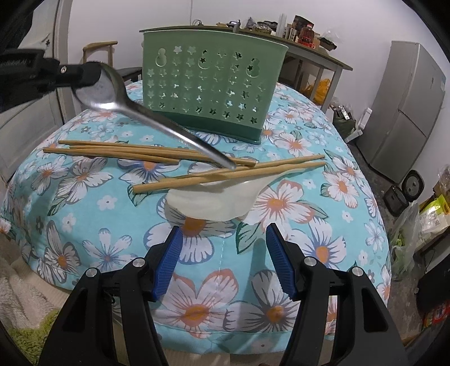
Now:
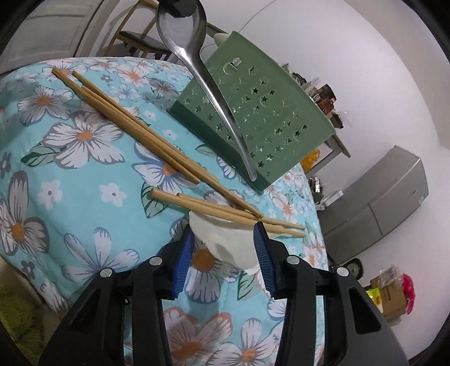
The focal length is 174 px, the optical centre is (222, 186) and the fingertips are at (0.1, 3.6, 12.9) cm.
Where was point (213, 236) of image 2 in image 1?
[199, 201]
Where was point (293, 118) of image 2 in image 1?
[237, 60]
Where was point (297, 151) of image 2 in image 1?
[263, 85]
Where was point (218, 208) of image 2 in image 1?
[201, 175]
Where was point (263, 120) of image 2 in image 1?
[214, 79]
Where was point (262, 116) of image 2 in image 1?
[211, 77]
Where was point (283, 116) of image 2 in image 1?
[228, 64]
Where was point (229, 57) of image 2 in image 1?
[155, 52]
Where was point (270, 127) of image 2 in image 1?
[224, 81]
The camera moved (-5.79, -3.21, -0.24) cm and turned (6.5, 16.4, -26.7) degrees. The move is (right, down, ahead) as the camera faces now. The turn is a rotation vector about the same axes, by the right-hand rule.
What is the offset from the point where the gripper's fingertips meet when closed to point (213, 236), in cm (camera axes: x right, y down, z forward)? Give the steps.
Same point in image 1: (199, 201)
Lens distortion: small
With the camera's turn undone = (199, 201) rotated by (-6.5, -16.4, 26.7) degrees = (136, 197)
Disparity in x = 136 - 213 = -77 px
Pixels from centre = 136 - 222 = -86 px
Depth = (focal length · move right - pixels from centre · move ahead) / disparity = (174 · (-5.79) - (-86) · (-0.24)) / (-77) = (-1007.46 - 20.64) / (-77) = -1028.1 / (-77) = 13.4 cm
Right of the camera = (x - centre x) · depth / focal length = (213 - 222) · 13.4 / 174 = -0.7 cm
Down from the camera = (y - centre y) · depth / focal length = (236 - 186) · 13.4 / 174 = 3.9 cm
Offset = (right, down, depth) - fingertips = (-0.7, 3.9, 13.4) - (0.1, 3.6, 12.9) = (-0.8, 0.3, 0.5) cm
Between the fingers? yes
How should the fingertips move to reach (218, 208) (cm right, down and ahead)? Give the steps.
Same point in image 1: (201, 175)
Lens distortion: small
With the camera's turn undone = (201, 175) rotated by (-6.5, -16.4, 26.7) degrees = (152, 173)
Disparity in x = 152 - 218 = -66 px
Pixels from centre = 152 - 222 = -70 px
Depth = (focal length · move right - pixels from centre · move ahead) / disparity = (174 · (-5.79) - (-70) · (-0.24)) / (-66) = (-1007.46 - 16.8) / (-66) = -1024.26 / (-66) = 15.5 cm
Right of the camera = (x - centre x) · depth / focal length = (218 - 222) · 15.5 / 174 = -0.4 cm
Down from the camera = (y - centre y) · depth / focal length = (208 - 186) · 15.5 / 174 = 2.0 cm
Offset = (right, down, depth) - fingertips = (-0.4, 2.0, 15.5) - (0.1, 3.6, 12.9) = (-0.5, -1.6, 2.6) cm
Between the fingers? no
